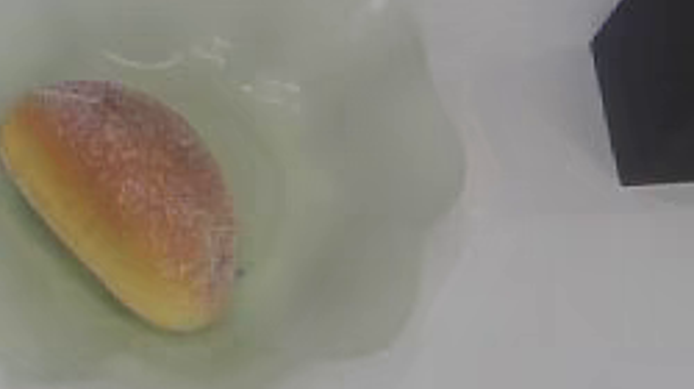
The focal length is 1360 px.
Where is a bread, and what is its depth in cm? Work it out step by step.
Position in the image: (115, 170)
Endpoints: (37, 89), (229, 293)
Apparent span = √((229 - 37)² + (293 - 89)²) = 280 px
True span ≈ 11.0 cm
Distance from the camera = focal length · true span / apparent span = 1360 · 11.0 / 280 = 53.4 cm
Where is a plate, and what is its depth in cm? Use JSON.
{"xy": [217, 12], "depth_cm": 58.9}
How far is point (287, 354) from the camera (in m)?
0.532
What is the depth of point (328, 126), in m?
0.580
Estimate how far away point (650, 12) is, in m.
0.550
